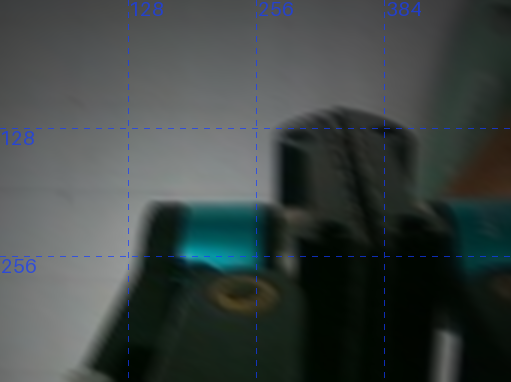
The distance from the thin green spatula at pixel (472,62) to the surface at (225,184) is 5.9 cm.
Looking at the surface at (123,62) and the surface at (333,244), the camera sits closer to the surface at (333,244).
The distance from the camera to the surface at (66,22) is 16.8 cm.
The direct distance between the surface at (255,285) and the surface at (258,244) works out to 0.9 cm.
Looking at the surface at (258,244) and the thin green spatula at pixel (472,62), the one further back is the thin green spatula at pixel (472,62).
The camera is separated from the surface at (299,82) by 16.3 cm.
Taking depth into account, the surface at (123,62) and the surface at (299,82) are 4.0 cm apart.
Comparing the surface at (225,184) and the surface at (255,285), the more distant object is the surface at (225,184).
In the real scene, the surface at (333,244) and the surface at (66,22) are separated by 11.4 cm, point to point.
